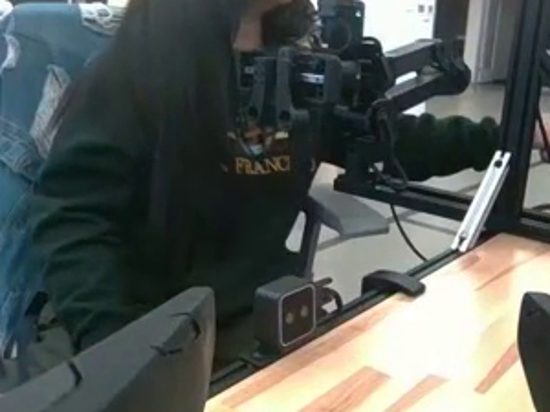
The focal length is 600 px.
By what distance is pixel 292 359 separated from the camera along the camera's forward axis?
18.31 inches

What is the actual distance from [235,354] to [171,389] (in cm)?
41.5

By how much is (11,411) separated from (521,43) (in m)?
0.767

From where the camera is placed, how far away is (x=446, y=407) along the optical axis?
410 millimetres

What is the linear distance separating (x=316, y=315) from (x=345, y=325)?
3.8cm

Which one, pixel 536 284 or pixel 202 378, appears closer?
pixel 202 378

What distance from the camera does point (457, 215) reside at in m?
0.816

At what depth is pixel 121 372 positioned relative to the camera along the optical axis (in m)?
0.074

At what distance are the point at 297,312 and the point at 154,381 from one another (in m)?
0.399

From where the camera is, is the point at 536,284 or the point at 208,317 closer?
the point at 208,317

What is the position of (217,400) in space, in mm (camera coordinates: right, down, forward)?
(-39, 134, 413)

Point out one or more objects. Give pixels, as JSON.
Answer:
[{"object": "person", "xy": [184, 119]}]

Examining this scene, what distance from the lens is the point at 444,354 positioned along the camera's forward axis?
0.478 meters

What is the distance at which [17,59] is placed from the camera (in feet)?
2.274

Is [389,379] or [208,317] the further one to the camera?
[389,379]

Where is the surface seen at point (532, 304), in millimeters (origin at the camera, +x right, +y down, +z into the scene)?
(43, 17, 97)

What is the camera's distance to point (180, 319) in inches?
3.57

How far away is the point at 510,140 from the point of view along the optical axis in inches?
29.66
